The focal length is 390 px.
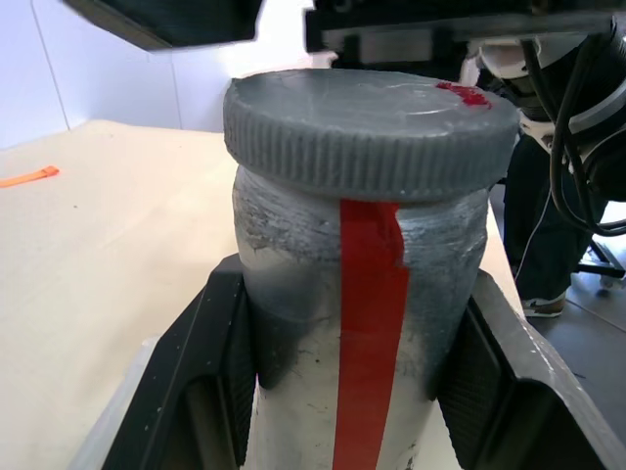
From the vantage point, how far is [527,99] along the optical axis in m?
0.244

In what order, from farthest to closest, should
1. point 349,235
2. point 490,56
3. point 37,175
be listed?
1. point 37,175
2. point 490,56
3. point 349,235

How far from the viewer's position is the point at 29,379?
0.242m

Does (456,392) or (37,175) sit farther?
(37,175)

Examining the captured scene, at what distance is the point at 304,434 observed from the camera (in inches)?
3.00

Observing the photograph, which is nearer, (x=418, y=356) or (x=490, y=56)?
(x=418, y=356)

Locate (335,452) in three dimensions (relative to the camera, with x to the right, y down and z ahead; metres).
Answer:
(0.004, 0.043, 0.076)

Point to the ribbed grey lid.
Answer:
(372, 128)

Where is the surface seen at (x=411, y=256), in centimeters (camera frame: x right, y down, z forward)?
(1.4, 0.3, 5.7)

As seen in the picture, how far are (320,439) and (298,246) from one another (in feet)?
0.139

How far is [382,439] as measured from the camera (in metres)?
0.075

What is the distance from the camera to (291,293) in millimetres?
61

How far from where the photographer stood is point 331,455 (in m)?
0.077

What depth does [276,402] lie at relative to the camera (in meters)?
0.078

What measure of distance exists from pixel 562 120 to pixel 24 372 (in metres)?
0.367

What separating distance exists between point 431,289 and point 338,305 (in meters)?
0.015

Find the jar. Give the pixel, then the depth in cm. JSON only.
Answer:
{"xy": [294, 295], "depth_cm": 6.1}

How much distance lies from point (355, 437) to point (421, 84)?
0.069 m

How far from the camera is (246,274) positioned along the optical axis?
6.9 cm
